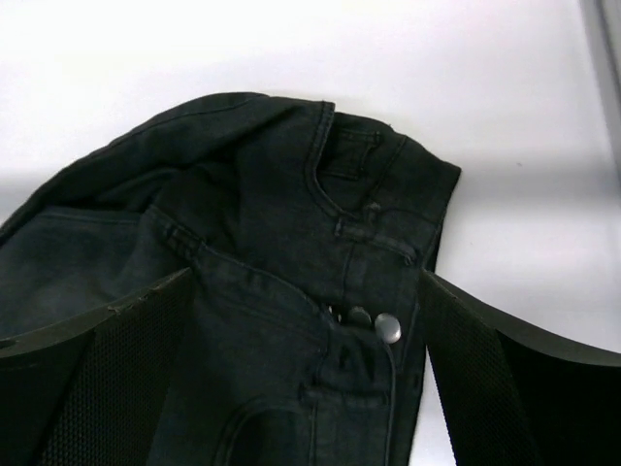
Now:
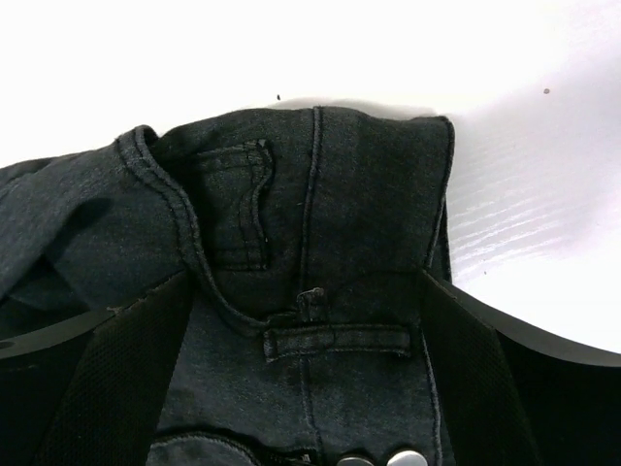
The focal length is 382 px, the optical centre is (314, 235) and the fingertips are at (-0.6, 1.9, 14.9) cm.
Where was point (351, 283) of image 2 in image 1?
[395, 210]
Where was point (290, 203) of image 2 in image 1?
[381, 159]
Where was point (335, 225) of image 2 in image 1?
[398, 180]
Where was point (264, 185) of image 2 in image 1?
[373, 147]
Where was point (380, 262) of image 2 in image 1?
[414, 209]
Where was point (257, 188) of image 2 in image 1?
[369, 146]
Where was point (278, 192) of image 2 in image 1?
[379, 152]
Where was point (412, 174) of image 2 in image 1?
[440, 177]
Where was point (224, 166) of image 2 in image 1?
[353, 139]
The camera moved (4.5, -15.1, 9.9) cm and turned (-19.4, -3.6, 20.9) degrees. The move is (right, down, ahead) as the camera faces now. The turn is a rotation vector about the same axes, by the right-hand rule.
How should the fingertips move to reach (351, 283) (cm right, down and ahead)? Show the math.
Same point in image 1: (395, 210)
Lens distortion: small
Corrected for the turn = (395, 210) rotated by (19.4, 3.6, -20.9) degrees = (388, 37)
Shift in y = 37 − 283 = -246 px
Pixels from centre = 37 − 235 = -198 px
Depth = (focal length × move down − pixels from centre × move ahead) ÷ shift = (382 × (-15.1) − (-198) × 9.9) ÷ (-246) = (-5768.2 − (-1960.2)) ÷ (-246) = -3808 ÷ (-246) = 15.5 cm
Right of the camera = (x − centre x) × depth ÷ focal length = (351 − 314) × 15.5 ÷ 382 = 1.5 cm
Down from the camera = (y − centre y) × depth ÷ focal length = (283 − 235) × 15.5 ÷ 382 = 1.9 cm
Offset = (right, down, depth) − fingertips = (1.5, 1.9, 15.5) − (-0.6, 1.9, 14.9) = (2.1, 0.0, 0.6) cm
Between the fingers? maybe
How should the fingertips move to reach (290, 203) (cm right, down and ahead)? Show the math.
Same point in image 1: (381, 159)
Lens distortion: small
Corrected for the turn = (381, 159) rotated by (19.4, 3.6, -20.9) degrees = (355, -19)
Shift in y = -19 − 203 = -222 px
Pixels from centre = -19 − 235 = -254 px
Depth = (focal length × move down − pixels from centre × move ahead) ÷ shift = (382 × (-15.1) − (-254) × 9.9) ÷ (-222) = (-5768.2 − (-2514.6)) ÷ (-222) = -3253.6 ÷ (-222) = 14.7 cm
Right of the camera = (x − centre x) × depth ÷ focal length = (290 − 314) × 14.7 ÷ 382 = -0.9 cm
Down from the camera = (y − centre y) × depth ÷ focal length = (203 − 235) × 14.7 ÷ 382 = -1.2 cm
Offset = (right, down, depth) − fingertips = (-0.9, -1.2, 14.7) − (-0.6, 1.9, 14.9) = (-0.3, -3.1, -0.2) cm
Between the fingers? no
